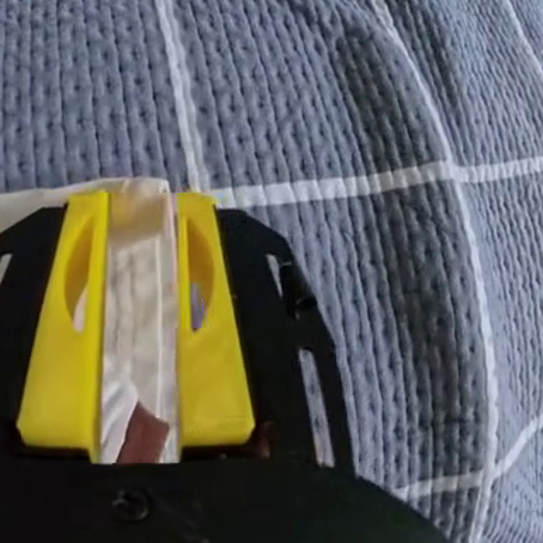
* **the surface at (419, 476)/the surface at (11, 176) farther from lens:** The surface at (419, 476)
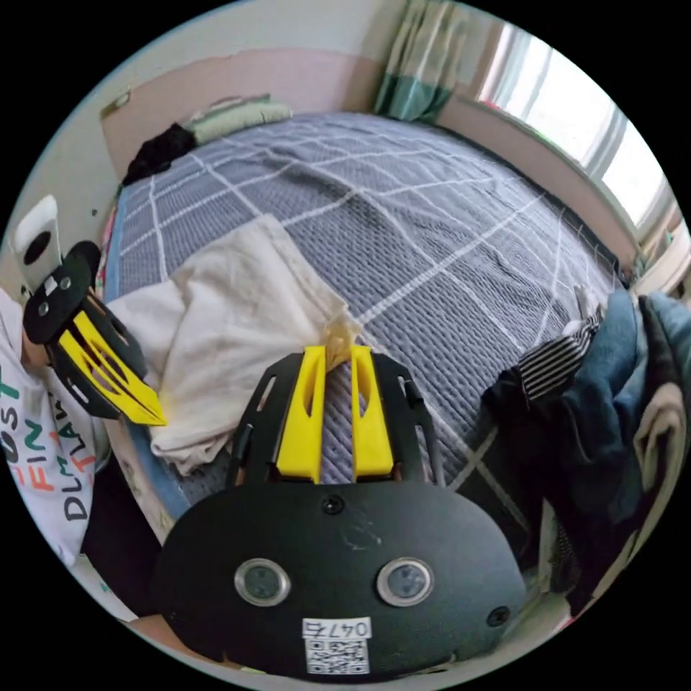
* **the surface at (226, 290)/the surface at (236, 220) farther from lens:** The surface at (236, 220)
